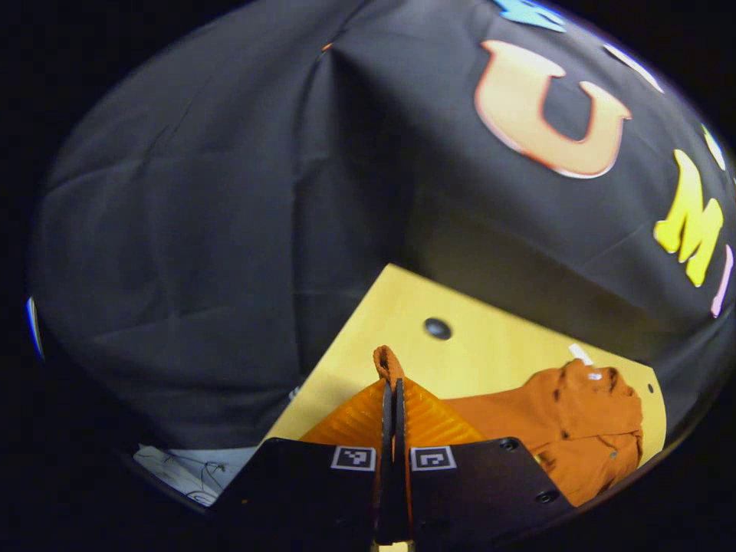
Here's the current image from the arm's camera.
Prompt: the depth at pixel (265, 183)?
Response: 367 millimetres

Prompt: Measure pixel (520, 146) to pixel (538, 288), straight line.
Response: 311 millimetres

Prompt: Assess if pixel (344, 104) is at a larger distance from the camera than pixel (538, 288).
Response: no

